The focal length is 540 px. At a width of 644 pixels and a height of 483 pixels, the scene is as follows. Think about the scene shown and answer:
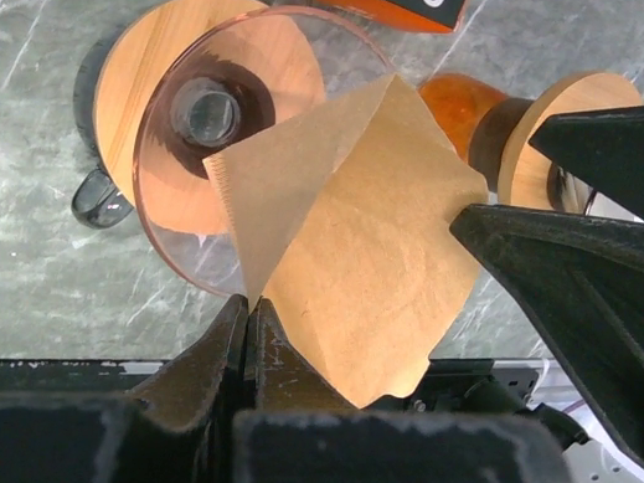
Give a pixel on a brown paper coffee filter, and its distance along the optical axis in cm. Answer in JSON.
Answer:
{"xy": [359, 241], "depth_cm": 16.0}

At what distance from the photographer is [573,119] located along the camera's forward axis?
180mm

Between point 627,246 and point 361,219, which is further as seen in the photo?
point 361,219

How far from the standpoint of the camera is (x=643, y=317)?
13.6 cm

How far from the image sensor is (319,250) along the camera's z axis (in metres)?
0.154

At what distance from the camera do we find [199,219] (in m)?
0.277

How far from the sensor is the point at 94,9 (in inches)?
12.26

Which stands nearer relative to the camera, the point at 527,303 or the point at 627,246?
the point at 627,246

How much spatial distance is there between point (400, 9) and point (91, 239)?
26.0 cm

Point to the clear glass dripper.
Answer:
[179, 184]

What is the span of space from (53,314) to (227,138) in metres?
0.197

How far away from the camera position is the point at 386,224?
162mm

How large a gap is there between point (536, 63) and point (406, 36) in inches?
5.89

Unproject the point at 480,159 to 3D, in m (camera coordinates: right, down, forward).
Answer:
(0.111, -0.058, 0.389)

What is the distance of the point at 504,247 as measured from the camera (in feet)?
0.506

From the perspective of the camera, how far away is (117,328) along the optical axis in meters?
0.395

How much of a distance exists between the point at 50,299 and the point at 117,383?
0.092 m

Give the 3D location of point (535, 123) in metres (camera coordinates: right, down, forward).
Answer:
(0.124, -0.069, 0.325)

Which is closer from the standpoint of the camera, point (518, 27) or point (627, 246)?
point (627, 246)
